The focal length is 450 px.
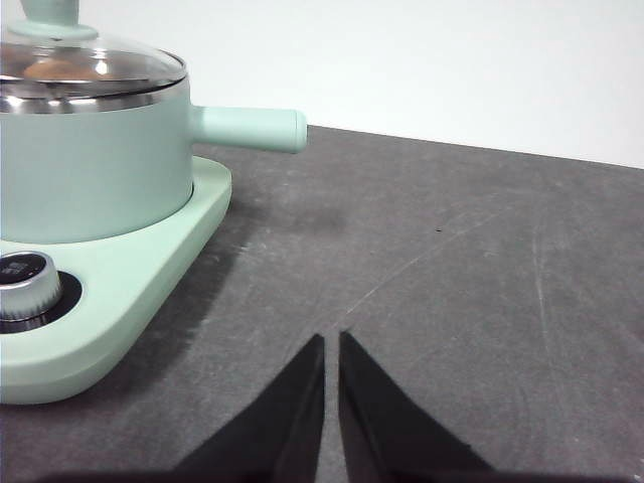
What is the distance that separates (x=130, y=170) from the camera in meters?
0.278

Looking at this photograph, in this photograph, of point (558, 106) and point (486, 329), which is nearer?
point (486, 329)

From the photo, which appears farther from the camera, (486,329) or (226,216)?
(226,216)

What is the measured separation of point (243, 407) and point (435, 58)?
1.855 feet

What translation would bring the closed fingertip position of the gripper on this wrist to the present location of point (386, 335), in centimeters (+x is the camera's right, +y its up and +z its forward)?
(3.9, -3.8, 19.6)

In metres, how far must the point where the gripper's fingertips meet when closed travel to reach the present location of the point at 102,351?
0.152

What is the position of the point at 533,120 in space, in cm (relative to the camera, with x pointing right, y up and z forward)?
(30.0, 17.7, 67.2)

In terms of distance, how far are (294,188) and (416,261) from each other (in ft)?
0.573

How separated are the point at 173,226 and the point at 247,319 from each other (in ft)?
0.266

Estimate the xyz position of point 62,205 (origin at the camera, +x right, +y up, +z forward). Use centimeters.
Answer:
(-15.6, 2.0, 26.7)

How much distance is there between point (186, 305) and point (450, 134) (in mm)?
516

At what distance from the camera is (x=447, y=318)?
1.121 ft

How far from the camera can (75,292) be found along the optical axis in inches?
9.42

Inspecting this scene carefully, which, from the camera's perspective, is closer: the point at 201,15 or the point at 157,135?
the point at 157,135

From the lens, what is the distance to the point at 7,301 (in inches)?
8.36

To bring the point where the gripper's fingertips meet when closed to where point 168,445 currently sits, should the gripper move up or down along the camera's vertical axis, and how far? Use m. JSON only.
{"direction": "down", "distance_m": 0.075}

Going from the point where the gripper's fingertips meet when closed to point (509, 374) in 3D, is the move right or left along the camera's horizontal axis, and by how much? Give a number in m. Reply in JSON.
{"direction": "right", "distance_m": 0.116}

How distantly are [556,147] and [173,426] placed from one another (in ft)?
2.161

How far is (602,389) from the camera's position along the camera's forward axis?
0.966 feet

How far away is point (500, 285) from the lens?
0.385 m

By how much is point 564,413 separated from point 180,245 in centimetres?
25.9

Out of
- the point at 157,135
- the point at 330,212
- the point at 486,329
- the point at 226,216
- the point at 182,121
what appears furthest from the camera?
the point at 330,212

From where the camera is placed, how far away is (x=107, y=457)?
224 millimetres

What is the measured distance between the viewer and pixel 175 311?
31.8 cm

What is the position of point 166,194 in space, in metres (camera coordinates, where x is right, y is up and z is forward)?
(-0.111, 0.031, 0.310)

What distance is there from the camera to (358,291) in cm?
36.0

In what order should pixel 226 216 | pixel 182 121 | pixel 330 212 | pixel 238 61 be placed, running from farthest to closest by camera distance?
pixel 238 61 → pixel 330 212 → pixel 226 216 → pixel 182 121
